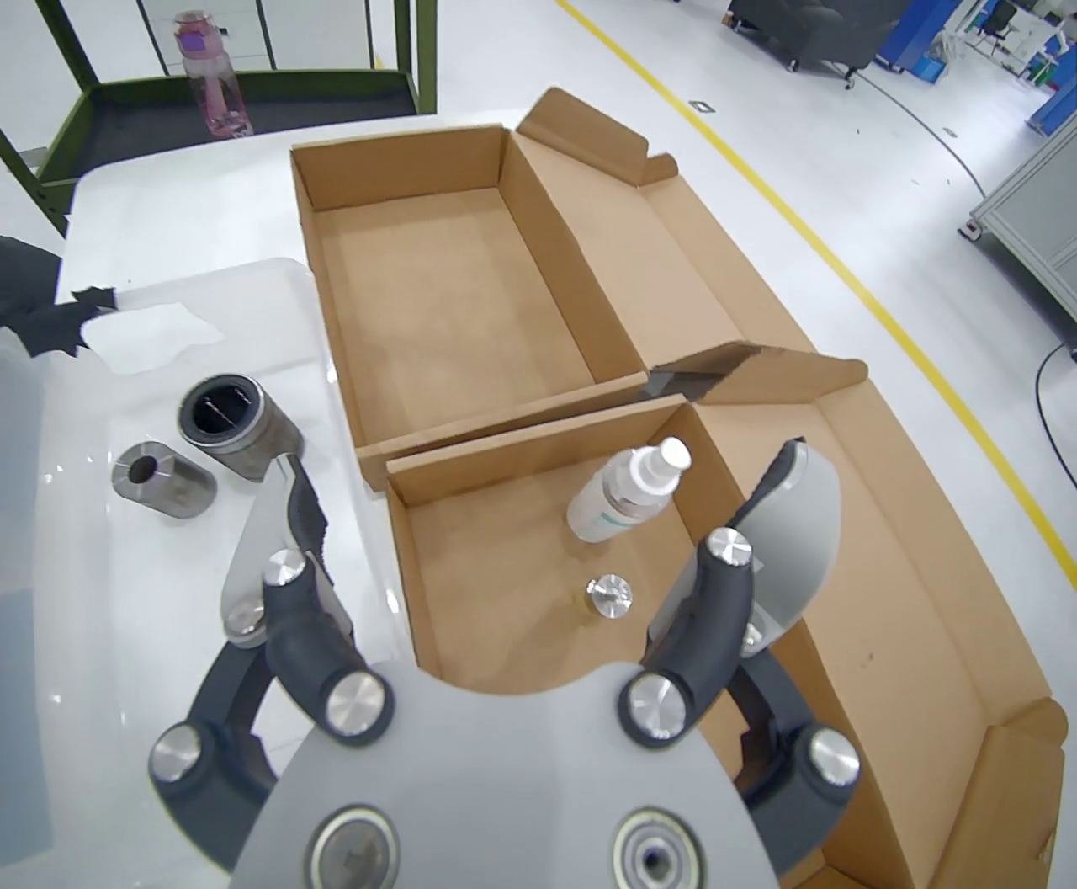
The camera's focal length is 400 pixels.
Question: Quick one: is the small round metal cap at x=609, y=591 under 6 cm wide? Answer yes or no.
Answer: yes

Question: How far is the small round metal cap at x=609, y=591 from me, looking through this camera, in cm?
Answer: ~24.6 cm

